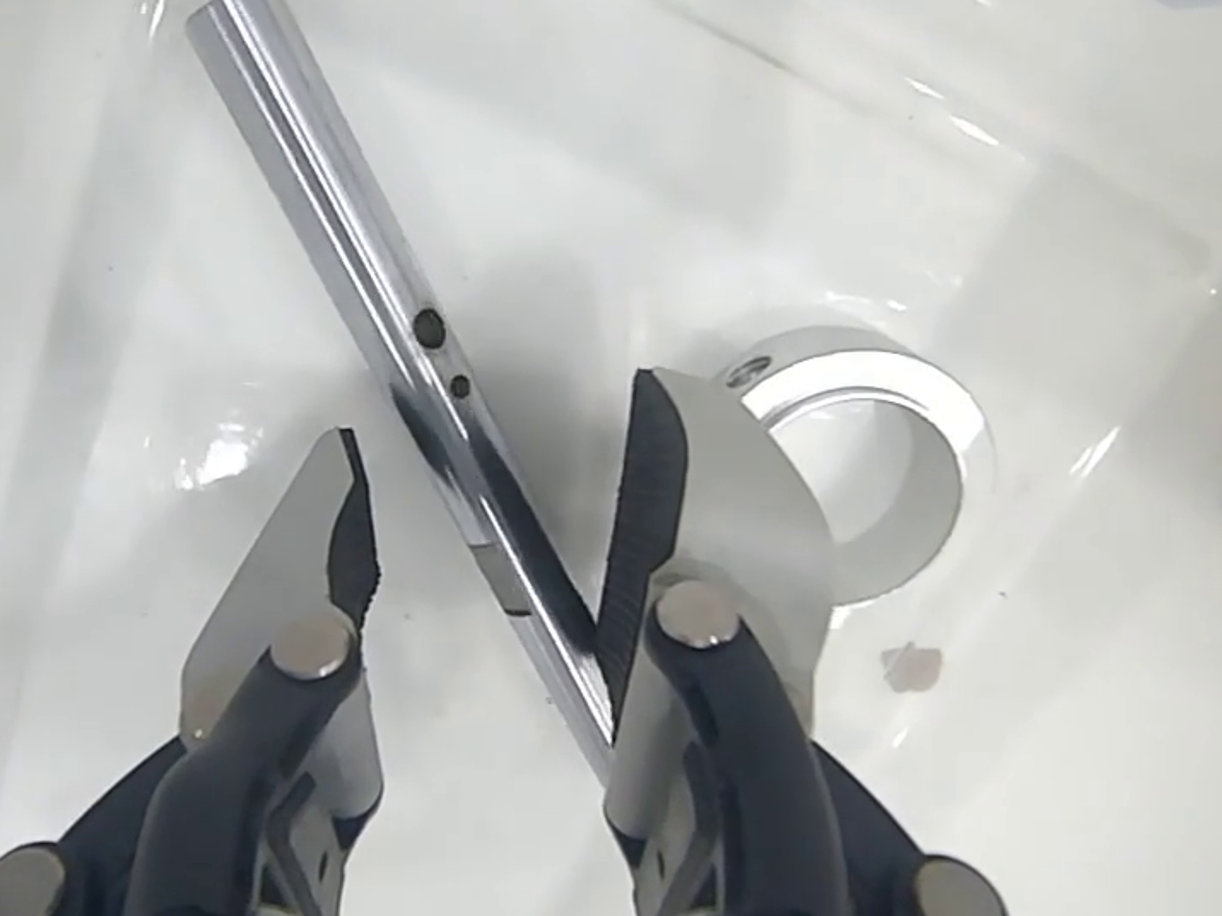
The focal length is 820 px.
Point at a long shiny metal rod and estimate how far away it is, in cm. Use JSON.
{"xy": [248, 41], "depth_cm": 11.1}
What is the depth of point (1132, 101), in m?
0.121
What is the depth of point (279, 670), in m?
0.082
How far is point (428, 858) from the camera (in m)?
0.181
